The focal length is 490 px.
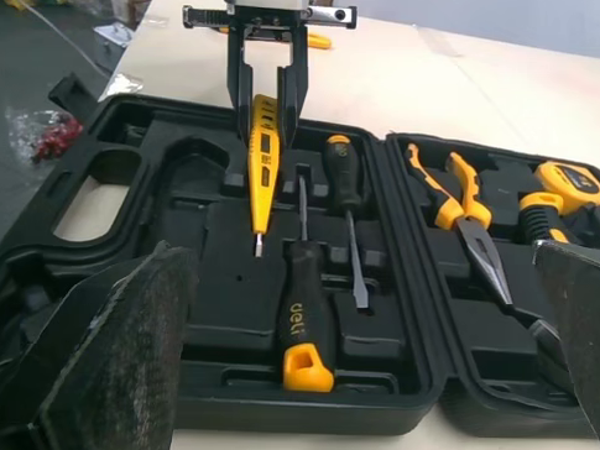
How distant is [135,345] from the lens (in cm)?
7.1

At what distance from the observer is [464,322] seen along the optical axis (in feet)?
0.736

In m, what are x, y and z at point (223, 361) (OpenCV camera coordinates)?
(-0.032, 0.057, 0.209)

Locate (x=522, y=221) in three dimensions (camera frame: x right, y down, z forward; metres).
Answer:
(0.144, -0.002, 0.305)

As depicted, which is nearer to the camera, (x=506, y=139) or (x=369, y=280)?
(x=369, y=280)

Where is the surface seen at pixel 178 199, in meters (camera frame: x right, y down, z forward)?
(-0.068, -0.014, 0.283)

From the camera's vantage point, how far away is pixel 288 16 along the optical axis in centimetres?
27.2

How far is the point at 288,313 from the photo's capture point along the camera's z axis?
0.711ft

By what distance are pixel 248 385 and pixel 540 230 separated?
7.95 inches

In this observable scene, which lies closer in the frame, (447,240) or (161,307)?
(161,307)

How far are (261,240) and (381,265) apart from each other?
0.064 meters

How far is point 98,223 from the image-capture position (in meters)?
0.263

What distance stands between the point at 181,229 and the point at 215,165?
0.228 feet

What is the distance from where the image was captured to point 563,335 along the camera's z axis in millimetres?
89

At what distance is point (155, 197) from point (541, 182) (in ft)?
0.879

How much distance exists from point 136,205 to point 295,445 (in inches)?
5.56

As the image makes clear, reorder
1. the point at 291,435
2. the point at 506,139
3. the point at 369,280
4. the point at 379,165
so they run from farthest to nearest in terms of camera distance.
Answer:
the point at 506,139
the point at 379,165
the point at 369,280
the point at 291,435

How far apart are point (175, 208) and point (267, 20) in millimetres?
119

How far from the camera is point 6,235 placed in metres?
0.221

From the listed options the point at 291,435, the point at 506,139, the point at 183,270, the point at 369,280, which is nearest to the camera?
the point at 183,270

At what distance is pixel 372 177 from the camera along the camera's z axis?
0.313 meters

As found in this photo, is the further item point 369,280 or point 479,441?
point 369,280

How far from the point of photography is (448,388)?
204mm
